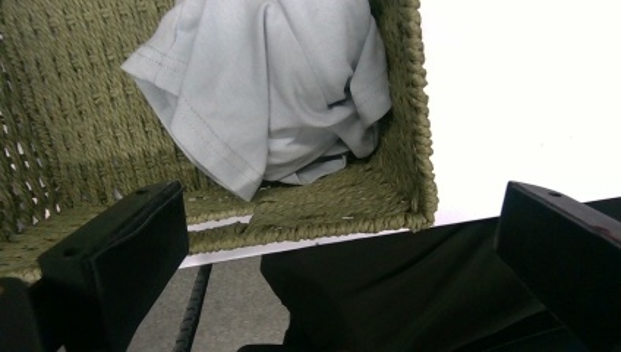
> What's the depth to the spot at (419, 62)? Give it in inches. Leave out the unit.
5.0
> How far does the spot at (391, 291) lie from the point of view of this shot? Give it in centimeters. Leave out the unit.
33.4
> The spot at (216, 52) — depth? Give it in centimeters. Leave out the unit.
15.3
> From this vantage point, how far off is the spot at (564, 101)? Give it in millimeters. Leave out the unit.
244
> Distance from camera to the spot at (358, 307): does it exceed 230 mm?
yes
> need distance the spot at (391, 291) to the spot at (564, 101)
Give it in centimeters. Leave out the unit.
22.9
